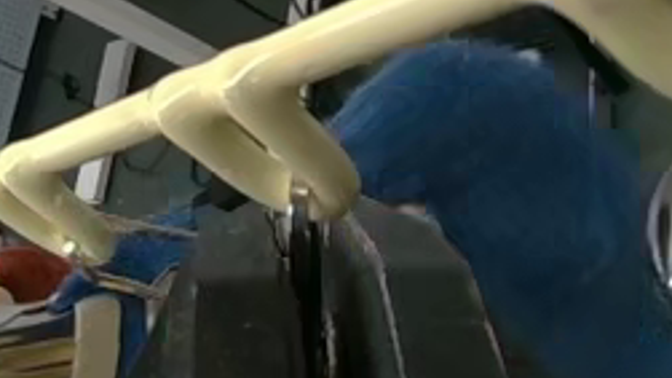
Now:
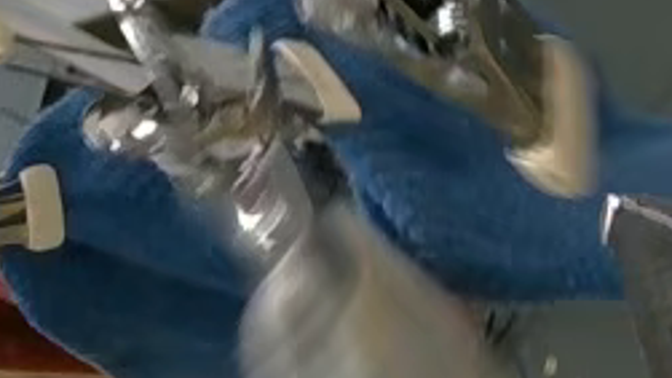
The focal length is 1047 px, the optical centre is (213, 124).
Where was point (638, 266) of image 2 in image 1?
on the gripper
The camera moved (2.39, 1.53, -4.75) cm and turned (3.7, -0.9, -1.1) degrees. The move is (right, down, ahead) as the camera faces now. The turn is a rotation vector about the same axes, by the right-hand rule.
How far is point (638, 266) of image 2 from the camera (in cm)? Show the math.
In image 1: it moves with the camera, so can't triangulate
Depth: about 10.0 cm
